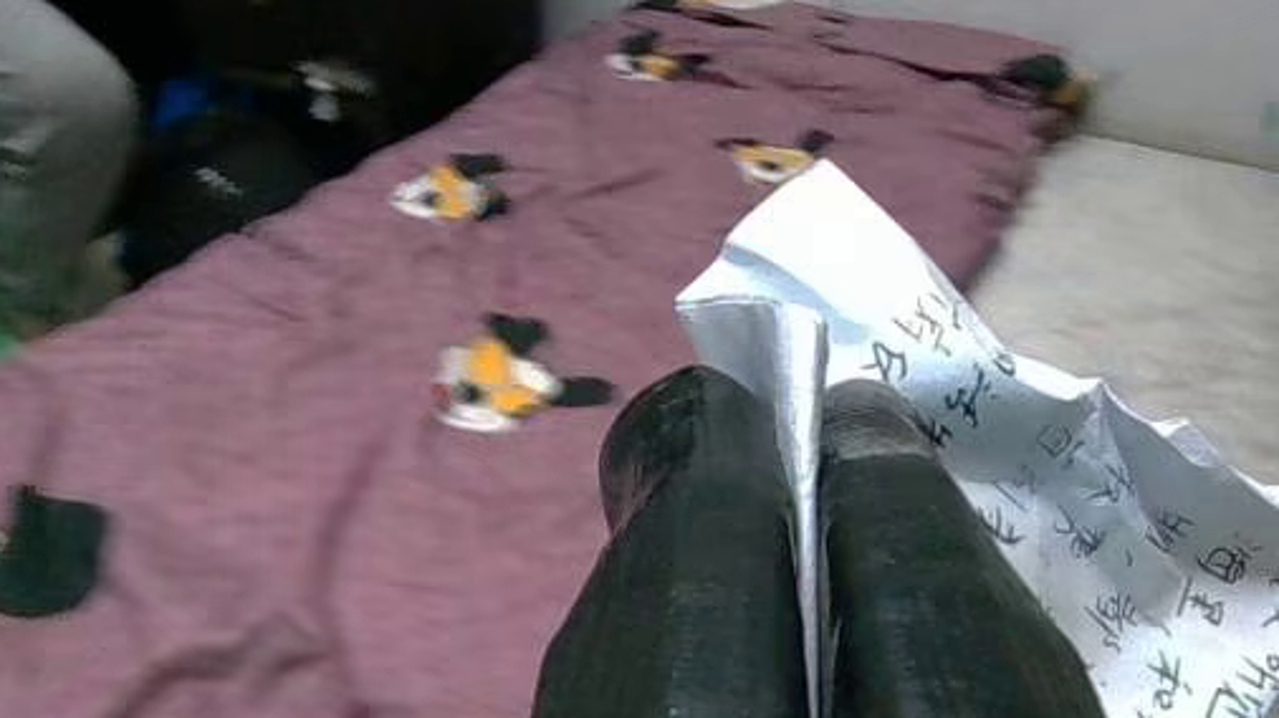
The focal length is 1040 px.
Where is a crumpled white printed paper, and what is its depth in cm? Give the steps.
Location: (1022, 474)
Edges: (792, 180), (1275, 701)
Size in pixels = √((1275 − 792)² + (701 − 180)²) = 710 px
True size ≈ 7.8 cm
Depth = focal length × true size ÷ size in pixels = 1040 × 7.8 ÷ 710 = 11.4 cm
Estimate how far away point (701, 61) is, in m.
1.25
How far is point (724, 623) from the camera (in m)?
0.06
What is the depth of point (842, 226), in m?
0.11
